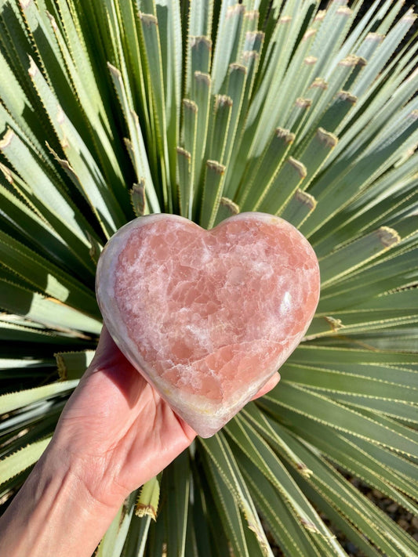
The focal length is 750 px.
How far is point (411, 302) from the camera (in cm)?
54.4
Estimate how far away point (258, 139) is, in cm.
61.2
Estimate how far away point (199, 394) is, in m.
0.44
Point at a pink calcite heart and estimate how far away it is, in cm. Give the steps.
Pixel: (208, 307)
Endpoints: (104, 318), (318, 294)
Apparent size = sqrt((318 - 104)^2 + (318 - 294)^2) = 215 px
Physical size ≈ 12.5 cm
Depth = focal length * physical size / apparent size = 750 * 12.5 / 215 = 43.6 cm
